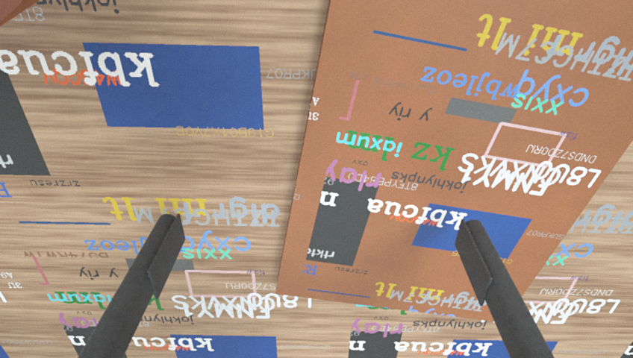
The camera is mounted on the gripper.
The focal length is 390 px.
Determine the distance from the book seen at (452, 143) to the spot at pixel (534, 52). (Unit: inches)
1.6 inches
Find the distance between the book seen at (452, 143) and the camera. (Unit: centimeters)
14.7 centimeters
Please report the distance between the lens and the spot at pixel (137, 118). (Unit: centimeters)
15.3 centimeters
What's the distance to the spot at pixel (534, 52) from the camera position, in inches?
5.1 inches
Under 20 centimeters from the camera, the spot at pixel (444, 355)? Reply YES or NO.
NO
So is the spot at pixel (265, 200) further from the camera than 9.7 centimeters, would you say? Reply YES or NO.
YES
